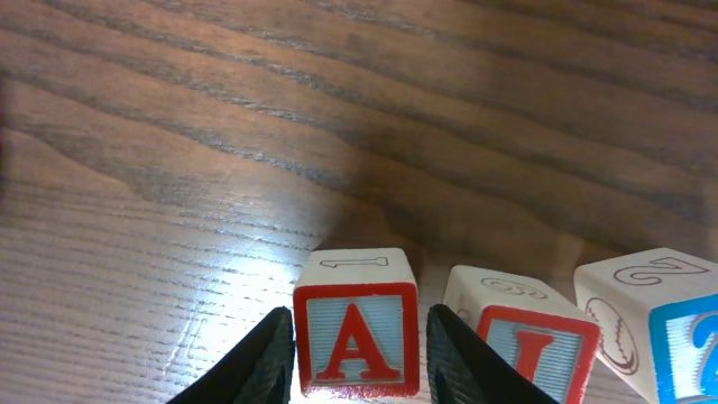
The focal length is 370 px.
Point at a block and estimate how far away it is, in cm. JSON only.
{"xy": [355, 291], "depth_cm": 8.6}
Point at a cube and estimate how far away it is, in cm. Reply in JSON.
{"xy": [536, 330], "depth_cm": 8.5}
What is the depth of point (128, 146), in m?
0.112
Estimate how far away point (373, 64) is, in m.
0.108
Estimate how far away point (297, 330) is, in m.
0.086
